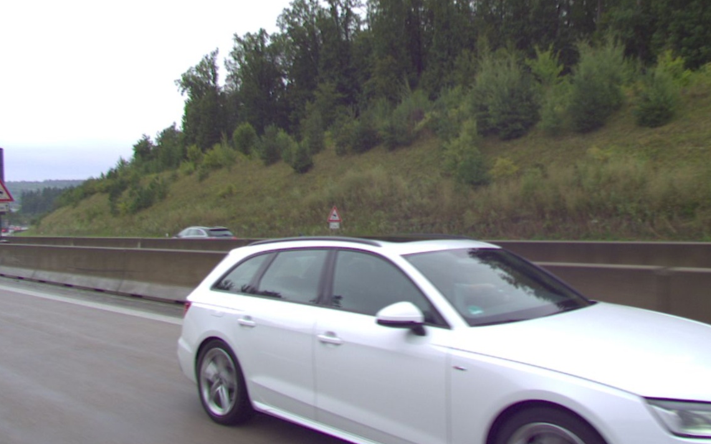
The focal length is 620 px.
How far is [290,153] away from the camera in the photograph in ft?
217

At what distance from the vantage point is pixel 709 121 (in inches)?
1309

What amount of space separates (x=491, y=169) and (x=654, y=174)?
11.7 meters

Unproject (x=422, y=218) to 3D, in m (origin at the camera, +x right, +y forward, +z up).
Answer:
(4.37, 39.67, 0.19)

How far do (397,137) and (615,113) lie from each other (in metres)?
19.3

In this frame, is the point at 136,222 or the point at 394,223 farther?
the point at 136,222

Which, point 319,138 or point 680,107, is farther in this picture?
point 319,138

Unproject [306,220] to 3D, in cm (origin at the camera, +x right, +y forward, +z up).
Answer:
(-374, 4924, 15)

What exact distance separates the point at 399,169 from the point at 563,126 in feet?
44.0

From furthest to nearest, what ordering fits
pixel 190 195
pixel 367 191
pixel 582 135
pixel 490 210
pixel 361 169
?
1. pixel 190 195
2. pixel 361 169
3. pixel 367 191
4. pixel 582 135
5. pixel 490 210

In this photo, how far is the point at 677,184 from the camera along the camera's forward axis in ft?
94.2

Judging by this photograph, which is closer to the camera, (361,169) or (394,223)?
(394,223)

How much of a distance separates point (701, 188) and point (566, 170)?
26.4 ft

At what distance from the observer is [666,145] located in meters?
33.3

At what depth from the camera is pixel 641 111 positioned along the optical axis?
35650mm

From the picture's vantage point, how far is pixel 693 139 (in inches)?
1276

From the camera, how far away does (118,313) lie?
11784mm

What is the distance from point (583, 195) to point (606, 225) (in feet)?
6.79

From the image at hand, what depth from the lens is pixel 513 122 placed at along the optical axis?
43.7m

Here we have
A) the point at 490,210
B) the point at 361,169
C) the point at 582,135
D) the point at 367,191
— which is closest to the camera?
the point at 490,210

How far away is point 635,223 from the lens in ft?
93.8

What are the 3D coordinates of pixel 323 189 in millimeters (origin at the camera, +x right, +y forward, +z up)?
(-2620, 53374, 2658)

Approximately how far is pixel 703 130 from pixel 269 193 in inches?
1510
